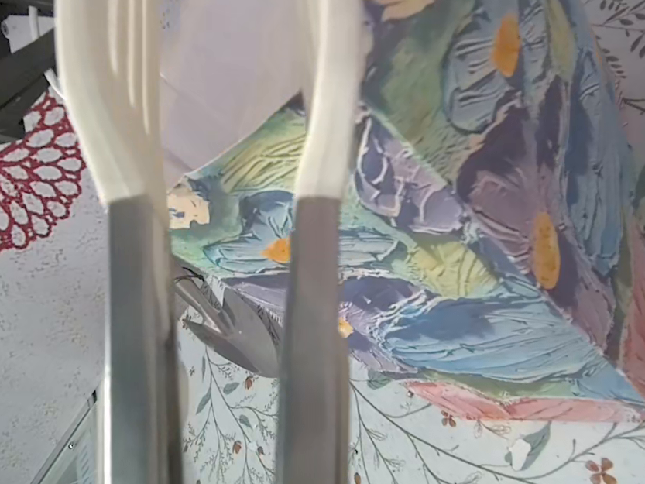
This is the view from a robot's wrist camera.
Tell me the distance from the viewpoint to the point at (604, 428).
31.2 cm
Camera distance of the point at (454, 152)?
16.5 cm
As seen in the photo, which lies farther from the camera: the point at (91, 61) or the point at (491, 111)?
the point at (491, 111)
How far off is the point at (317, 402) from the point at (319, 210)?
2.5 cm
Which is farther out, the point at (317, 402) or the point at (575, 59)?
the point at (575, 59)
